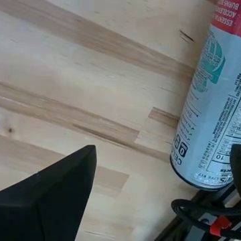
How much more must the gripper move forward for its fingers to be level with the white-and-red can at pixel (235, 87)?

Estimated 2.5 centimeters.

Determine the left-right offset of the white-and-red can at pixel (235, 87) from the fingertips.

Looks like 3.8 centimeters right.

